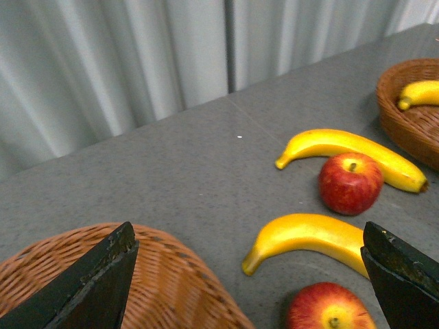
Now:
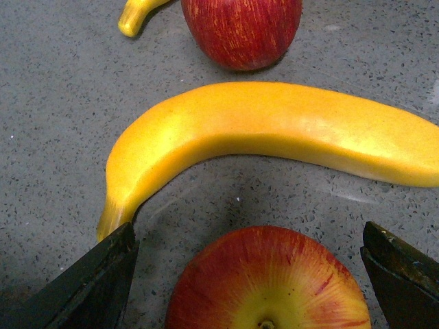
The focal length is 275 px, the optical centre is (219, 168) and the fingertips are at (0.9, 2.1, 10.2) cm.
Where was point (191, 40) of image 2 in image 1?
[313, 184]
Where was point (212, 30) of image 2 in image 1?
[333, 191]
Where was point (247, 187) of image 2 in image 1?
[323, 273]
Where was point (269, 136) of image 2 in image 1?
[346, 251]
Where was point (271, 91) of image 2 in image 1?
[353, 230]
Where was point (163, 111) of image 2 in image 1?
[298, 218]
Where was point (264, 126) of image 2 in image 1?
[346, 245]
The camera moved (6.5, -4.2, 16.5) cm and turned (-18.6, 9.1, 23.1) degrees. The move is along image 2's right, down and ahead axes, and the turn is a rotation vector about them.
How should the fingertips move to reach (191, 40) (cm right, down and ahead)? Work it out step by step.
In image 1: (313, 184)
Lens distortion: small
Corrected for the turn = (313, 184) rotated by (18.6, -9.1, -23.1) degrees = (251, 66)
Parallax in x = 251 - 191 = 60 px
Pixels from centre = 251 - 219 = 32 px
Depth = (focal length * move right - pixels from centre * move ahead) / parallax = (275 * 6.5 - 32 * 16.5) / 60 = (1787.5 - 528) / 60 = 1259.5 / 60 = 21.0 cm
Right of the camera = (x - centre x) * depth / focal length = (191 - 219) * 21.0 / 275 = -2.1 cm
Down from the camera = (y - centre y) * depth / focal length = (40 - 168) * 21.0 / 275 = -9.8 cm
From the fingertips = (right, down, depth) - fingertips = (-2.1, -9.8, 21.0) - (0.9, 2.1, 10.2) = (-3.0, -11.9, 10.8) cm
If I closed now, would that point be between the fingertips? no
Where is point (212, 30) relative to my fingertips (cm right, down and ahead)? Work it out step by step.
In image 1: (333, 191)
Lens distortion: small
Corrected for the turn = (333, 191) rotated by (18.6, -9.1, -23.1) degrees = (272, 65)
Parallax in x = 272 - 212 = 60 px
Pixels from centre = 272 - 219 = 53 px
Depth = (focal length * move right - pixels from centre * move ahead) / parallax = (275 * 6.5 - 53 * 16.5) / 60 = (1787.5 - 874.5) / 60 = 913 / 60 = 15.2 cm
Right of the camera = (x - centre x) * depth / focal length = (212 - 219) * 15.2 / 275 = -0.4 cm
Down from the camera = (y - centre y) * depth / focal length = (30 - 168) * 15.2 / 275 = -7.6 cm
From the fingertips = (right, down, depth) - fingertips = (-0.4, -7.6, 15.2) - (0.9, 2.1, 10.2) = (-1.3, -9.7, 5.0) cm
If I closed now, would that point be between the fingertips? no
